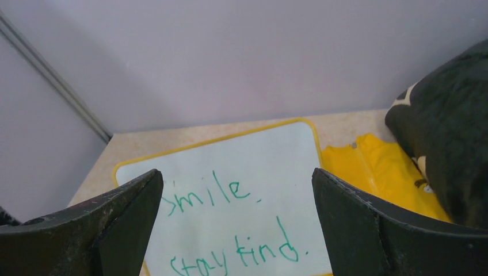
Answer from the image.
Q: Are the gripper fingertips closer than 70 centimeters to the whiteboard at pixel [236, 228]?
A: yes
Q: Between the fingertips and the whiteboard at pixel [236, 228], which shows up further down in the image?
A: the whiteboard at pixel [236, 228]
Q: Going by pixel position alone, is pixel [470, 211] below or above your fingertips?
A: below
